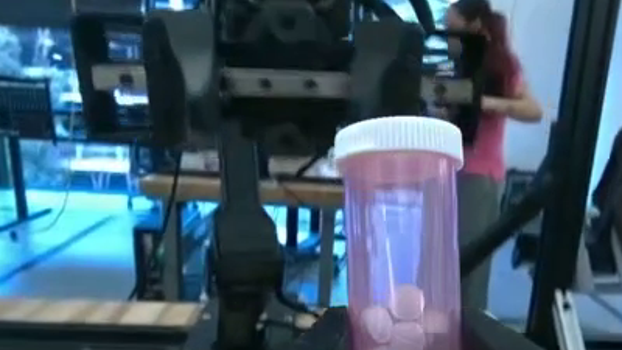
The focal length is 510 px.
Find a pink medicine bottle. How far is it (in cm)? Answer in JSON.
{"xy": [398, 153], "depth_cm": 9.6}
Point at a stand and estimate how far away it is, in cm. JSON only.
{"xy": [14, 117], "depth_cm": 369.1}
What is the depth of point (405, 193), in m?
0.10
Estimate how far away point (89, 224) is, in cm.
390.4
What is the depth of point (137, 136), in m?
0.23
